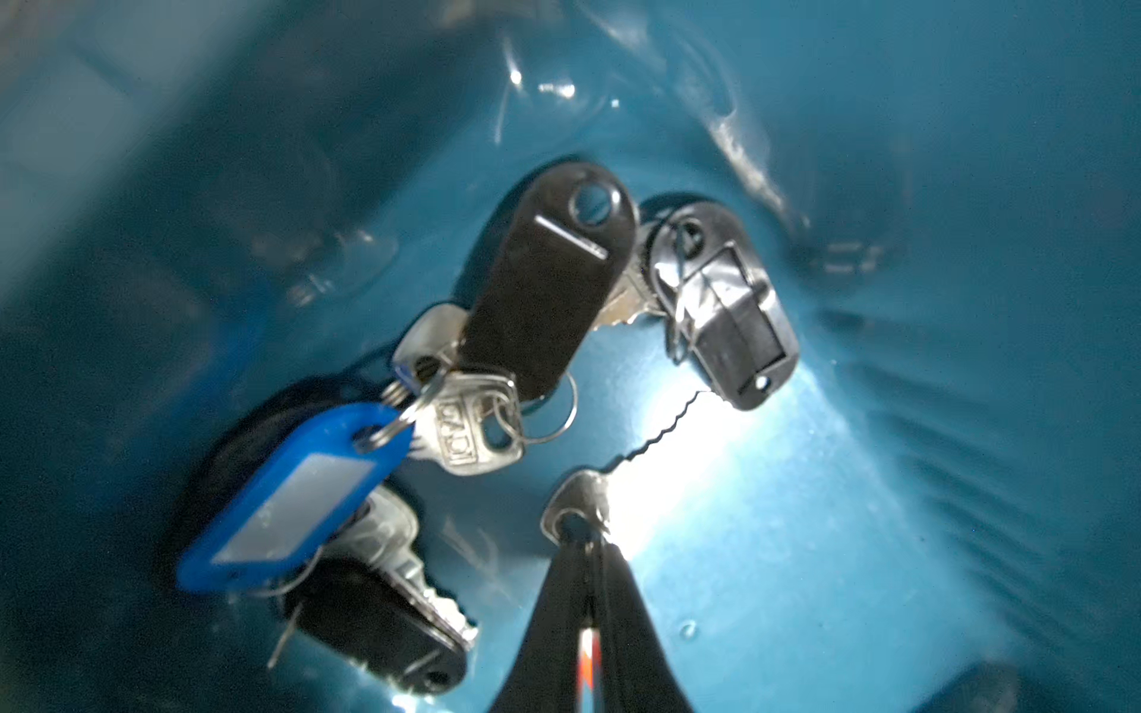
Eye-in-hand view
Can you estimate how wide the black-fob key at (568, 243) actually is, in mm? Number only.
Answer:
22
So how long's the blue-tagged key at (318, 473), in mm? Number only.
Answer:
43
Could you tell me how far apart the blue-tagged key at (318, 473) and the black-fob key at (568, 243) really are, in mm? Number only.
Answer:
60
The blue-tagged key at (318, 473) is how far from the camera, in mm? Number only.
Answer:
72
